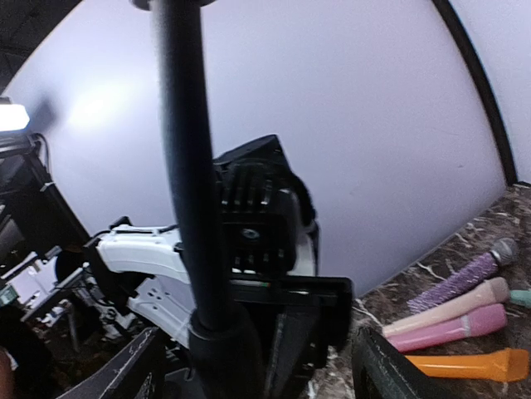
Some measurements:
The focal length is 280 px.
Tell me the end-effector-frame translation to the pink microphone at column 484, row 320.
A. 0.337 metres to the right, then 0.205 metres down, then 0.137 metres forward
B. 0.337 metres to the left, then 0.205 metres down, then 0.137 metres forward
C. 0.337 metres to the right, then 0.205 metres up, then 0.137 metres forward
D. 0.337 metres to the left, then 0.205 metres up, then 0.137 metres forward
A

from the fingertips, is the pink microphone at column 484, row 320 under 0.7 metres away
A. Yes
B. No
A

